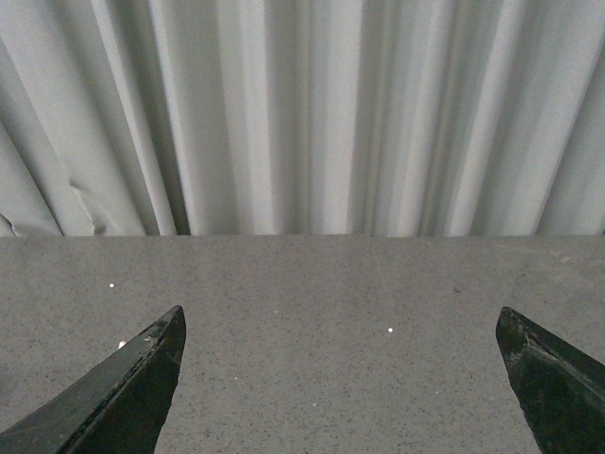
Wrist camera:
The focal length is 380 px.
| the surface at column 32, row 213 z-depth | 65.0 cm |
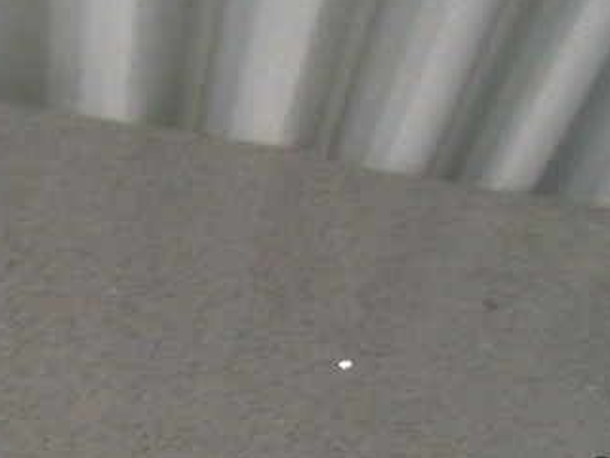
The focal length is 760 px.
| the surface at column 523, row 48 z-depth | 66.2 cm |
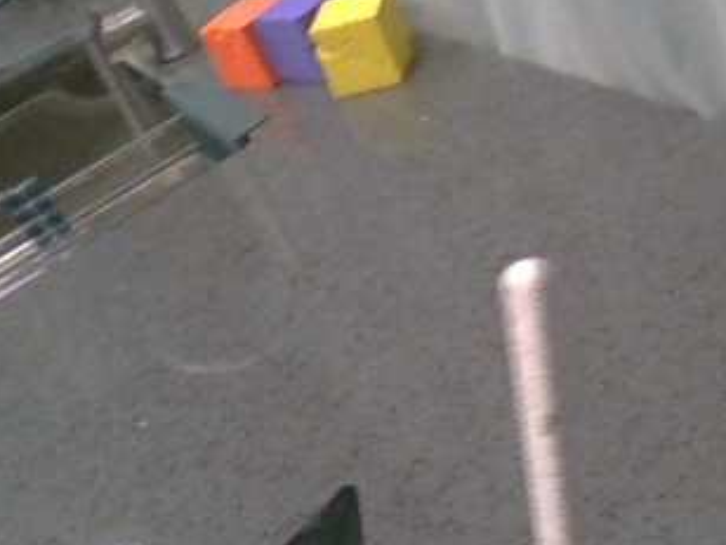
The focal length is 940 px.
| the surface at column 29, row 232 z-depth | 80.9 cm |
